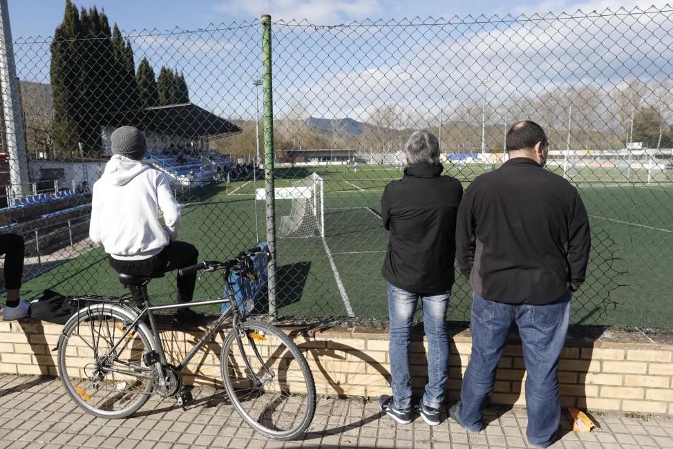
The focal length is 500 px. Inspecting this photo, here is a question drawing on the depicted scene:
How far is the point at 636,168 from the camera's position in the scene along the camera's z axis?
6276 millimetres

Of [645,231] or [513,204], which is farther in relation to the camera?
[645,231]

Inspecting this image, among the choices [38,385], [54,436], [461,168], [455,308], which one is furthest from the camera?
[455,308]

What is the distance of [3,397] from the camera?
3.63 m

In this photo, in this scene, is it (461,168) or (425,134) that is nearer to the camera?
(425,134)

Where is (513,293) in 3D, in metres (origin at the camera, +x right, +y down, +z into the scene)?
(0.97, 0.38, 2.73)

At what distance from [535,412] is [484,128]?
1921 millimetres

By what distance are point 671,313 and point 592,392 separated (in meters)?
4.10

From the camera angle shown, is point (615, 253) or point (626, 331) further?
point (615, 253)

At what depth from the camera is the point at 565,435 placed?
10.1 feet

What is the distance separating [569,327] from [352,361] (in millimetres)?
1528

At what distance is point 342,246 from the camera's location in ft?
40.8

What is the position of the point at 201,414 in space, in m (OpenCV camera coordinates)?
(-0.92, 1.29, 3.38)

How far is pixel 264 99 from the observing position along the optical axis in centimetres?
347

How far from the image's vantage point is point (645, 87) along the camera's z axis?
3.40 m

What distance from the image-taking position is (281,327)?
3.58 m

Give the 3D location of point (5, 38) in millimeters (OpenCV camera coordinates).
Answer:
(-2689, -1515, 4075)

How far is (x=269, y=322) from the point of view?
3718 millimetres

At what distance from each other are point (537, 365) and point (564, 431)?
0.59 meters

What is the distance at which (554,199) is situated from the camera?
2586 mm

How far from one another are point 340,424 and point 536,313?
1.43 metres

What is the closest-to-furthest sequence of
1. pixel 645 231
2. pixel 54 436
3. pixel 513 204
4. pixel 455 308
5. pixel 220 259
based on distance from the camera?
pixel 513 204, pixel 54 436, pixel 455 308, pixel 220 259, pixel 645 231

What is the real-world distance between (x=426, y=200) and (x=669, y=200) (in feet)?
83.7
